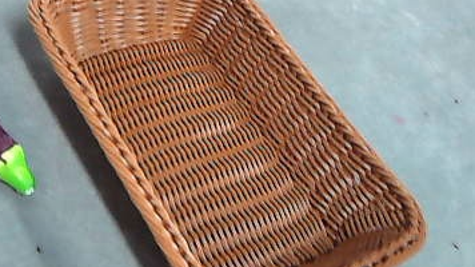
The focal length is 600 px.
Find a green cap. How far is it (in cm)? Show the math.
Location: (12, 168)
Edge pixels: (5, 151), (20, 192)
Size in pixels = √((20 − 5)² + (192 − 151)²) = 44 px
Real size ≈ 3.0 cm
Distance = focal length × real size ÷ size in pixels = 600 × 3.0 ÷ 44 = 40.9 cm
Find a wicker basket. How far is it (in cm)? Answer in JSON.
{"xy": [267, 200], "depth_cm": 46.7}
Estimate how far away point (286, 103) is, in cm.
49.5
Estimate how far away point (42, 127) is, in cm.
46.2
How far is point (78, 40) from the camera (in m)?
0.493
